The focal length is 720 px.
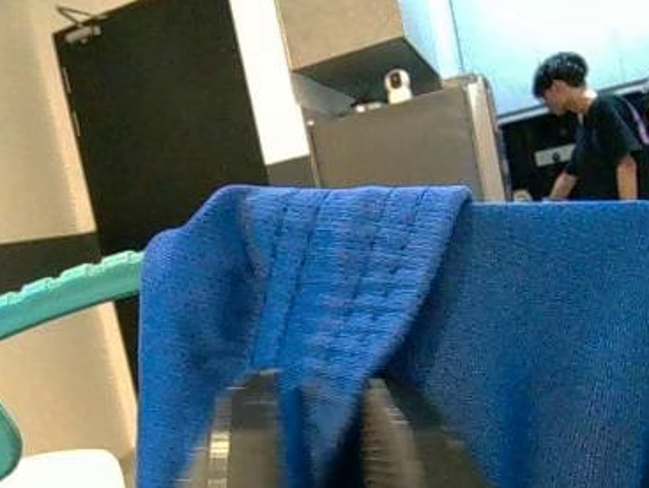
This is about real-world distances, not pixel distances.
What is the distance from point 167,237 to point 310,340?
0.098ft

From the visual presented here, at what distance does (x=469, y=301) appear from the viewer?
114 millimetres

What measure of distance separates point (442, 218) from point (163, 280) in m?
0.046

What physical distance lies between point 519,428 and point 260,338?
0.043 m

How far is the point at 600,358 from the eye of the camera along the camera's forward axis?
0.109 meters

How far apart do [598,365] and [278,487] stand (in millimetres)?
57

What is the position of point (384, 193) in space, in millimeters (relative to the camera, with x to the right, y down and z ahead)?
(9, -8, 116)

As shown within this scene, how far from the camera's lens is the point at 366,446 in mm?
92

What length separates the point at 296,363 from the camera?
111mm

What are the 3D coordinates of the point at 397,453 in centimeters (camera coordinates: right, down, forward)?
(0.9, 2.5, 8.4)

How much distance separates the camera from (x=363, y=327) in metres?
0.109

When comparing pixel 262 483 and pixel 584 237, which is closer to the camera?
pixel 262 483

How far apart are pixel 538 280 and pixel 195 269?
0.179ft

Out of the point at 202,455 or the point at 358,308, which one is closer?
the point at 202,455

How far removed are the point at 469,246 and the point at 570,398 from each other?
28mm

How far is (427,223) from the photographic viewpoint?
0.111 metres

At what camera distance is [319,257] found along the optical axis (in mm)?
115

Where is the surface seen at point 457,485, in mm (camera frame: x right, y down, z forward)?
(15, 27, 79)

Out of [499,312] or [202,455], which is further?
[499,312]

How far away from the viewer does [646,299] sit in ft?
0.361

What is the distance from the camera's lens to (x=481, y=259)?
4.54 inches
